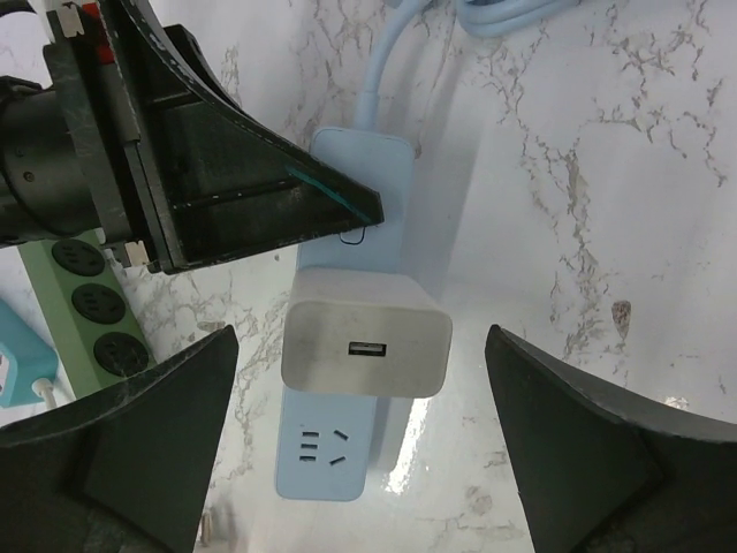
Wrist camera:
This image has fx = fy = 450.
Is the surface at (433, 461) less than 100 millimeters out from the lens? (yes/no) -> No.
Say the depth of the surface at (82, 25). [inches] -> 5.8
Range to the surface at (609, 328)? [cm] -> 18.6
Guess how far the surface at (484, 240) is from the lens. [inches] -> 8.4
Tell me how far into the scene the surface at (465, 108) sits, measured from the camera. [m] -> 0.219
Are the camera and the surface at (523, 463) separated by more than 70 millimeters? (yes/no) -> Yes.
